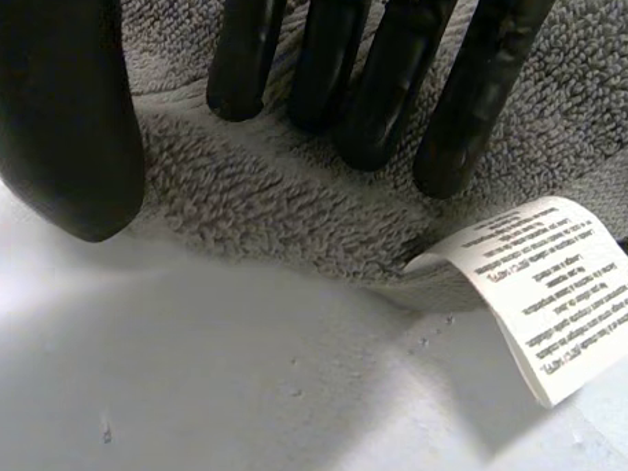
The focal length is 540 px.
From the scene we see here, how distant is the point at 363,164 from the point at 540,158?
51mm

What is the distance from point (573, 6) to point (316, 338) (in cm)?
11.5

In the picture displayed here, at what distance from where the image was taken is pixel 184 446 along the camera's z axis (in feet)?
0.317

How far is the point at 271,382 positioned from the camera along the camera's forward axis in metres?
0.109

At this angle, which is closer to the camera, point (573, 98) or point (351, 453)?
point (351, 453)

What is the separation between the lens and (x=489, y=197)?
0.148 meters

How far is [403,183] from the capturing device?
0.463 ft

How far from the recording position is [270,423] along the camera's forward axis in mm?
105

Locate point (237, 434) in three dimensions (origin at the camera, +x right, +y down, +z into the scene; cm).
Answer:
(-1.4, 3.6, 10.1)

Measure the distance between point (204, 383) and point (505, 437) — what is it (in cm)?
6.6

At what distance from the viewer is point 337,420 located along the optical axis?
0.110 m

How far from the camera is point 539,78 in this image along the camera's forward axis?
6.02 inches

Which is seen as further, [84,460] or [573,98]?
[573,98]

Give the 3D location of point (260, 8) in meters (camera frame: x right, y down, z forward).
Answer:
(-0.013, -0.056, 0.130)

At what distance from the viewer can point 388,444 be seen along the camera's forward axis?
0.364 ft

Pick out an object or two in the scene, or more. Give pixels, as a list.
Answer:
- towel (249, 188)
- white label (557, 300)

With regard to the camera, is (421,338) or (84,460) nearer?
(84,460)

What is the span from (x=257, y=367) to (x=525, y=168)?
9.2 centimetres
